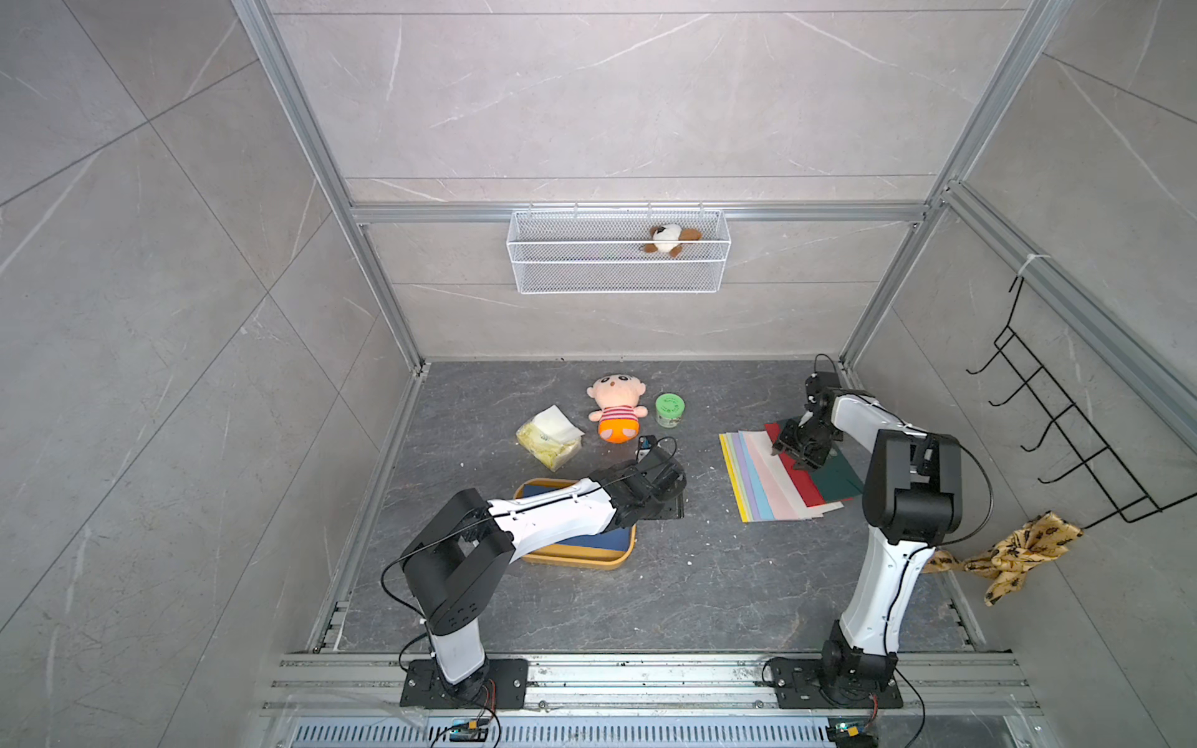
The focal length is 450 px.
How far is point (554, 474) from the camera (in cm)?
100.8
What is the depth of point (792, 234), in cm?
99.3
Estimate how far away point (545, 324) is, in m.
1.193
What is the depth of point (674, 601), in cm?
83.8
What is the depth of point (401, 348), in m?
1.197
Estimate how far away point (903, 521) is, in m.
0.567
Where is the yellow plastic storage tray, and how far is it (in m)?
(596, 551), 0.865 m
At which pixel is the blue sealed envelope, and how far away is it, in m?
(618, 538), 0.872 m
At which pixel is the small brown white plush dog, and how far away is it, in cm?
(660, 232), 89.3 cm
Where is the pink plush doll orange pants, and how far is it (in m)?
(618, 394), 1.050 m
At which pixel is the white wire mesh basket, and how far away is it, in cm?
(650, 250), 90.2 cm
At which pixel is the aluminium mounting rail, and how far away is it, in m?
(991, 682), 0.761 m
